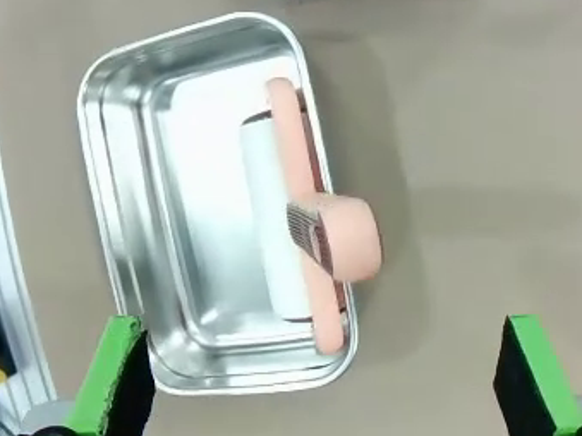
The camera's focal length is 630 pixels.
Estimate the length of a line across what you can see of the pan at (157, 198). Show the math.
Physical span ≈ 18.4 cm
Edges: (179, 30), (252, 391)
Span in the image = sqrt((252 - 179)^2 + (391 - 30)^2) = 368 px
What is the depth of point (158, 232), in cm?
35.3
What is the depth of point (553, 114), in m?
0.311
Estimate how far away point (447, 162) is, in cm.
32.5
